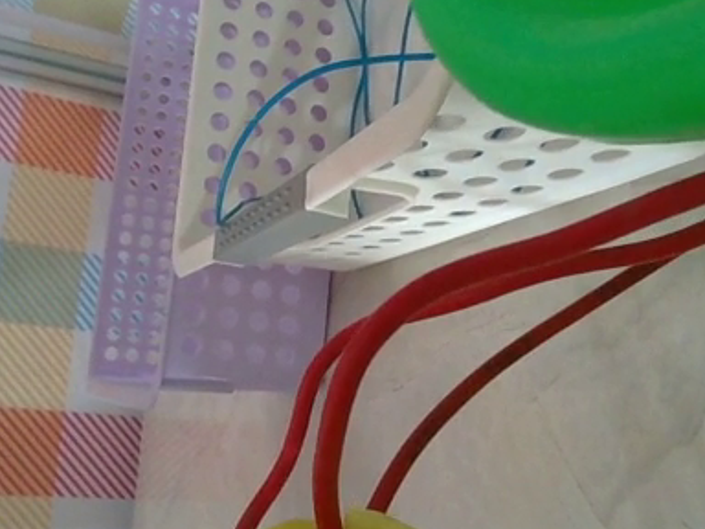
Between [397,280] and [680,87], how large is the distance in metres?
0.235

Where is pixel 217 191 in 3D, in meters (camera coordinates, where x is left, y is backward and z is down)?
(0.059, -0.315, -0.032)

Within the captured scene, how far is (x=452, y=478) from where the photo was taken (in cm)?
24.7

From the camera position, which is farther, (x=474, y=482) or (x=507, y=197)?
(x=474, y=482)

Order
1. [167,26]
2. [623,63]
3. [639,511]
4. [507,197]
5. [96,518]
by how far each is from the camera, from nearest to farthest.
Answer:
[623,63] < [639,511] < [507,197] < [167,26] < [96,518]

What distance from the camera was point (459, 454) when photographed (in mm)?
245

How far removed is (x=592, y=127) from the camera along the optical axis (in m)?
0.081

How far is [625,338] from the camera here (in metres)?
0.190

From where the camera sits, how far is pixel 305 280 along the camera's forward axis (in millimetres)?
348

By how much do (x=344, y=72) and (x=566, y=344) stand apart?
0.197 meters

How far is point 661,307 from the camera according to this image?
181 millimetres

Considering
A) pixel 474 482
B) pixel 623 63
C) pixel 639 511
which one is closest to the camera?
pixel 623 63

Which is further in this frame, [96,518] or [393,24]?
[96,518]

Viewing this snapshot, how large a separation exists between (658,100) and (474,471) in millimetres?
187

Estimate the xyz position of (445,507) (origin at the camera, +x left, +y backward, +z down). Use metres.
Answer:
(-0.032, -0.248, 0.084)

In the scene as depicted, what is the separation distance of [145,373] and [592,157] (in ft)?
1.378

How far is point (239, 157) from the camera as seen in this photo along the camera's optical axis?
12.71 inches

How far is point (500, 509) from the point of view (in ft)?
0.729

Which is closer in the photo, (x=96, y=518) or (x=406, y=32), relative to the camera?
(x=406, y=32)

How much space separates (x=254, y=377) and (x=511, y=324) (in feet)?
0.463

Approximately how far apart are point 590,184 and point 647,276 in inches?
1.16

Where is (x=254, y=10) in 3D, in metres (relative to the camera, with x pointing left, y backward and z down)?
(0.046, -0.339, -0.119)

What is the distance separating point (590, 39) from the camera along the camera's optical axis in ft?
0.253
